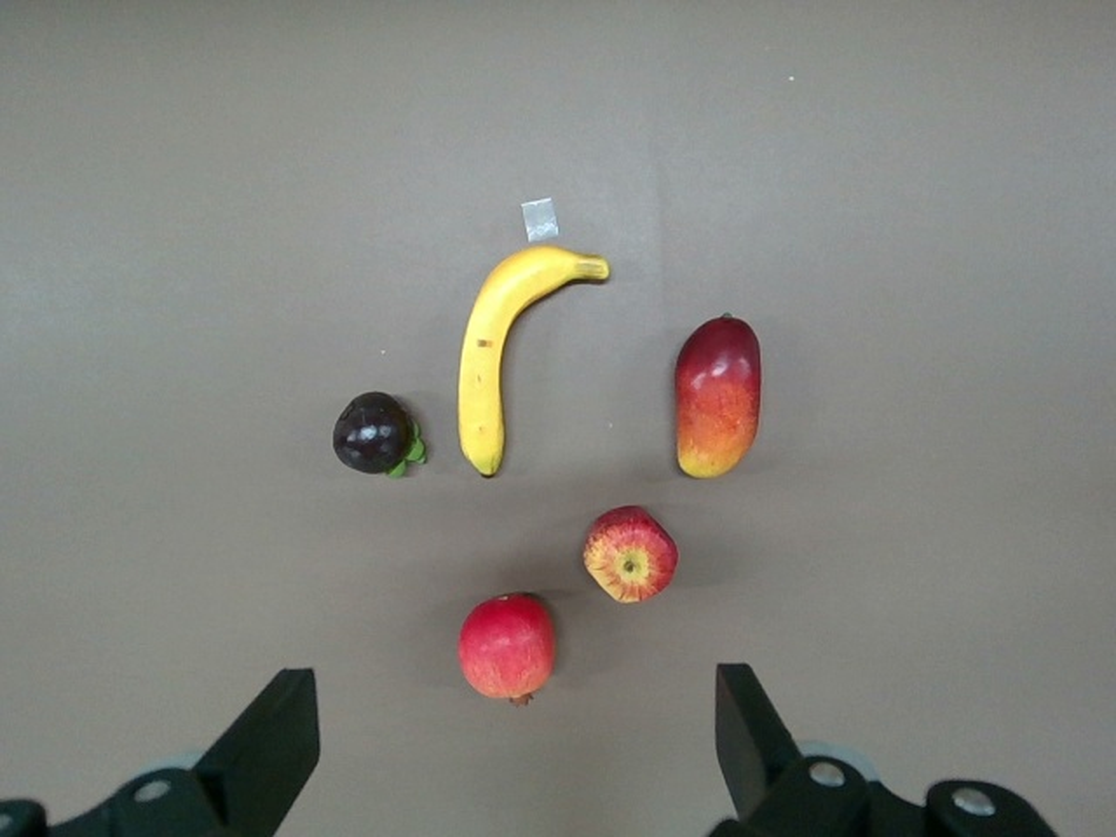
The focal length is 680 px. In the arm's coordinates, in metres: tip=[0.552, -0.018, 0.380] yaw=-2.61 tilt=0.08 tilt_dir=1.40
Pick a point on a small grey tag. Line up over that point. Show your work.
Small grey tag: at (543, 220)
Spot straight below the gripper: (575, 432)
Offset right in the picture ≈ -0.021 m
Offset up in the picture ≈ 0.166 m
Picture right, in the arm's axes = (cos(yaw), sin(yaw)) = (cos(-2.61), sin(-2.61)) = (-0.862, -0.507)
Picture up, in the arm's axes = (-sin(yaw), cos(yaw)) = (0.507, -0.862)
Move = offset right × picture right + offset up × picture up = -0.021 × (-0.862, -0.507) + 0.166 × (0.507, -0.862) = (0.102, -0.132) m
Target = tip + move = (0.552, -0.018) + (0.102, -0.132) = (0.654, -0.150) m
Length of the move = √(0.102² + (-0.132)²) = 0.167 m
Lined up already (within 0.02 m)? 0.167 ≥ 0.02, so no
